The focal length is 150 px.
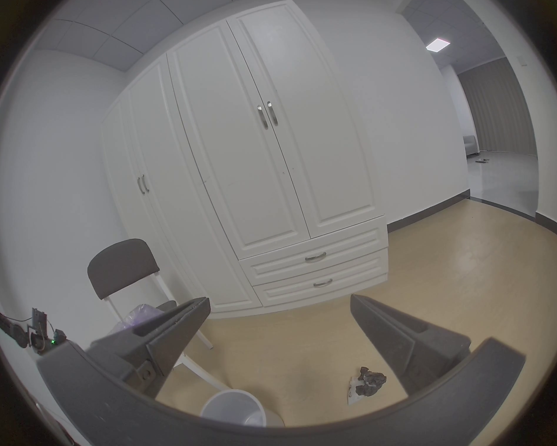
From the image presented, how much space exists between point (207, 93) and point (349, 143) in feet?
2.317

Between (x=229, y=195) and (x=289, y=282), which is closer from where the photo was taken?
(x=229, y=195)

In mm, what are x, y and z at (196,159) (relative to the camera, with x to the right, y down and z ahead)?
(-398, -309, 653)

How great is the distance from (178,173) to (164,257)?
1.829ft

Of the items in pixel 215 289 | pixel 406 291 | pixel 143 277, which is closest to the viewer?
pixel 143 277

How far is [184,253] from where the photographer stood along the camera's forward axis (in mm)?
821

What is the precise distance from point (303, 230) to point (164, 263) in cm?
92.7

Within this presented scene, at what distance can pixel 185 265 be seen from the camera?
847mm

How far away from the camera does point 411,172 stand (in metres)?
1.078

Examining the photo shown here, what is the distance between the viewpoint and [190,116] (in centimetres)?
58.8

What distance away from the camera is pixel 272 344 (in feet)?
2.282

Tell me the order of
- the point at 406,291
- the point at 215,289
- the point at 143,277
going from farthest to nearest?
the point at 215,289 > the point at 406,291 > the point at 143,277

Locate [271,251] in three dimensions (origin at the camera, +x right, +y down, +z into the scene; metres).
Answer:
(-0.037, 0.142, 0.771)

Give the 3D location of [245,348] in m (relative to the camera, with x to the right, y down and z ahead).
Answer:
(-0.187, 0.711, 0.708)

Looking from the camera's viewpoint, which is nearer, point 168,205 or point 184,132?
point 184,132

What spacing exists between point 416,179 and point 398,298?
1.113m

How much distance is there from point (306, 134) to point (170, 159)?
0.688 metres

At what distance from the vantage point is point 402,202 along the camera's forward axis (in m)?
1.170

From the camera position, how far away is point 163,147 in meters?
0.639

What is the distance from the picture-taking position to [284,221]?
722 mm

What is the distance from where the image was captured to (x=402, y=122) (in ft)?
3.127

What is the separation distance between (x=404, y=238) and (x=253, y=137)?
137.7 centimetres

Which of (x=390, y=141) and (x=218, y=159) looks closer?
(x=218, y=159)
